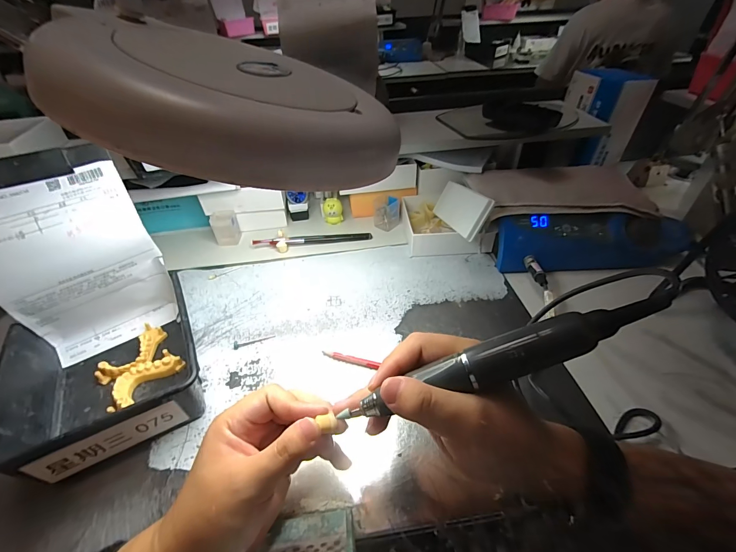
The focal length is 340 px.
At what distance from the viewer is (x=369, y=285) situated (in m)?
0.475

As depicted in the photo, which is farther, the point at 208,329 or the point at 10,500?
the point at 208,329

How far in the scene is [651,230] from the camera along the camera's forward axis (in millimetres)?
482

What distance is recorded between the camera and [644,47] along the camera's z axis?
1.216m

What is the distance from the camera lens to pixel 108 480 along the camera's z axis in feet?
0.982

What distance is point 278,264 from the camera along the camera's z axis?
523 millimetres

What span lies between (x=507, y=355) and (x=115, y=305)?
1.424 ft

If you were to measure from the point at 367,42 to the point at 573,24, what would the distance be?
1.240 m

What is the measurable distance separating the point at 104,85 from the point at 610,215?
1.817ft

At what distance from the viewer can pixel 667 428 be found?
31.6 cm

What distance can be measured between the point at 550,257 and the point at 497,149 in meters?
0.248

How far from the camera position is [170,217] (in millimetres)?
593

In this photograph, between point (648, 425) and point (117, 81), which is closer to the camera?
point (117, 81)

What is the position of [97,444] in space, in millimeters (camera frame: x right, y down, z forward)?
(-233, 145, 291)

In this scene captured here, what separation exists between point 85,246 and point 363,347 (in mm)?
312

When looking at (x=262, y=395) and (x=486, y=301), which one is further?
(x=486, y=301)

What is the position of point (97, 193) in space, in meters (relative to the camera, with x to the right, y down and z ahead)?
(-0.285, -0.087, 0.356)

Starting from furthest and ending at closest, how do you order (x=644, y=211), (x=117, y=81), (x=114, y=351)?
1. (x=644, y=211)
2. (x=114, y=351)
3. (x=117, y=81)

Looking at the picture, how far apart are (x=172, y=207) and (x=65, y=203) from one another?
0.841ft

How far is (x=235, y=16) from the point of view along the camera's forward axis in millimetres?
1782

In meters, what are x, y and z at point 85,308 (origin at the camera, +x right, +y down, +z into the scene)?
(-0.324, 0.038, 0.388)

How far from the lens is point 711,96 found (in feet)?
1.769

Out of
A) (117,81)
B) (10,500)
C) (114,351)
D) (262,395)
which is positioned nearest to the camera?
(117,81)
